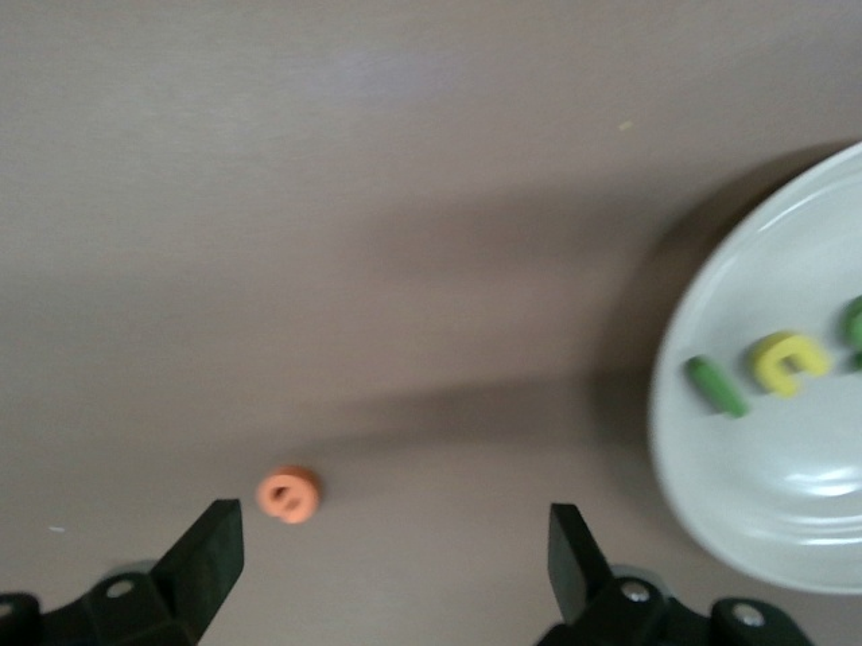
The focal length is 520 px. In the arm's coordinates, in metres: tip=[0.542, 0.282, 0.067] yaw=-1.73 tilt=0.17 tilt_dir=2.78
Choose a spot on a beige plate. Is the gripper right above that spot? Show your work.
Beige plate: pixel (756, 456)
Where the gripper would land: (414, 411)
Offset right in the image ≈ 0.153 m
Offset up in the image ≈ -0.020 m
Image right, in the arm's axes = (cos(yaw), sin(yaw)) = (cos(-1.73), sin(-1.73)) = (-0.159, -0.987)
Image up, in the arm's axes = (-sin(yaw), cos(yaw)) = (0.987, -0.159)
Move = offset right × image right + offset up × image up = 0.153 × (-0.159, -0.987) + (-0.020) × (0.987, -0.159) = (-0.044, -0.148) m
New position = tip + move = (0.542, 0.282) + (-0.044, -0.148) = (0.498, 0.134) m
Length of the move = √((-0.044)² + (-0.148)²) = 0.154 m
Lined up (within 0.02 m)? 0.154 ≥ 0.02, so no
